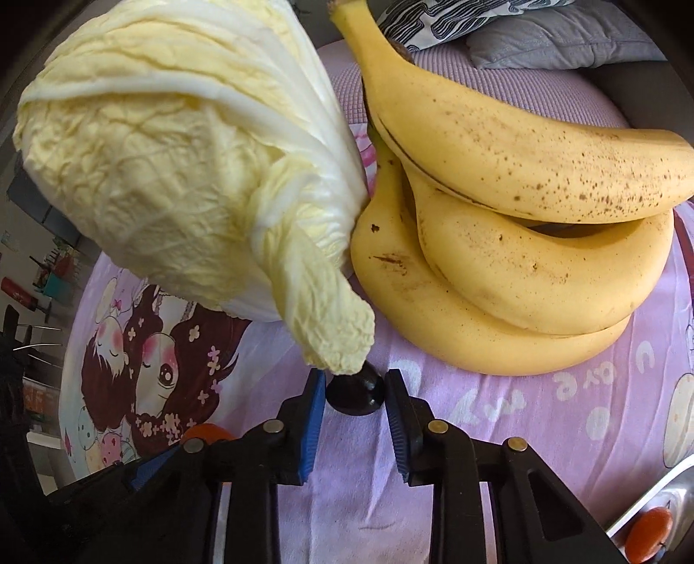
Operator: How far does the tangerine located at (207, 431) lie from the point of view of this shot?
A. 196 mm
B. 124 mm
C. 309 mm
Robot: B. 124 mm
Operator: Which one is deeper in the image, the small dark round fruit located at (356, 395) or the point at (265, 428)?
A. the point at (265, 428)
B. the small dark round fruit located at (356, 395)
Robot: B. the small dark round fruit located at (356, 395)
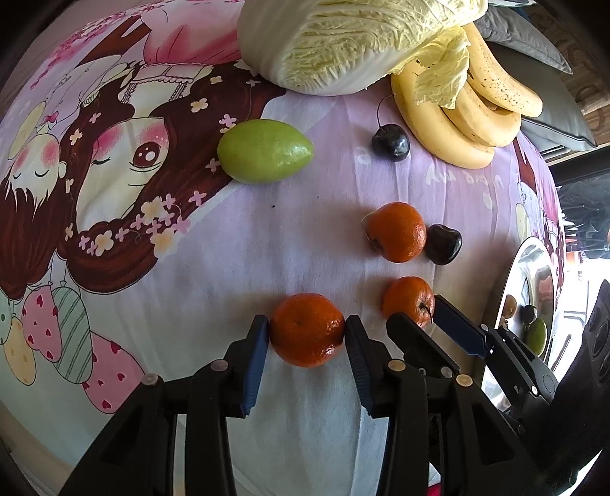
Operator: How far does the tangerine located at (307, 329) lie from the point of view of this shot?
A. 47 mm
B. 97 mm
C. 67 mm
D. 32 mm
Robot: B. 97 mm
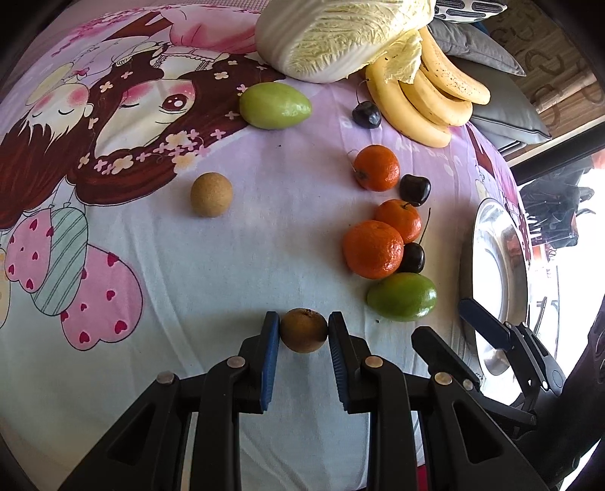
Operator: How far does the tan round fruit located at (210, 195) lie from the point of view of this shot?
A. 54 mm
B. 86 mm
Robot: B. 86 mm
